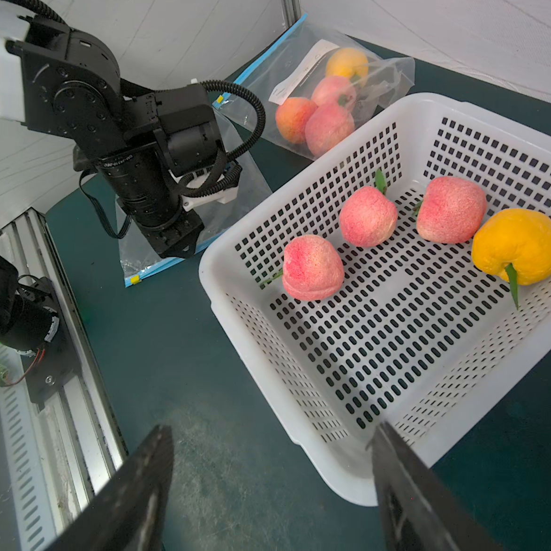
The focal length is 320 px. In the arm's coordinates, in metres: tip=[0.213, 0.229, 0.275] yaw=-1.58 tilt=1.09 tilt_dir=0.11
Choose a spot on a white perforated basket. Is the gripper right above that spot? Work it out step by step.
White perforated basket: pixel (355, 490)
Where the gripper would land: (320, 477)
Gap right in the image ≈ 0.023 m
Gap up in the image ≈ -0.007 m
Image right, in the arm's axes = (cos(yaw), sin(yaw)) = (cos(-1.58), sin(-1.58)) = (-0.009, -1.000)
Image up, in the arm's axes = (-sin(yaw), cos(yaw)) = (1.000, -0.009)
Move = gap right × image right + gap up × image up = 0.023 × (-0.009, -1.000) + (-0.007) × (1.000, -0.009) = (-0.007, -0.023) m
Target = tip + move = (0.213, 0.229) + (-0.007, -0.023) = (0.206, 0.206) m
Distance to move = √((-0.007)² + (-0.023)²) = 0.024 m
Lined up (within 0.02 m)? 0.024 ≥ 0.02, so no
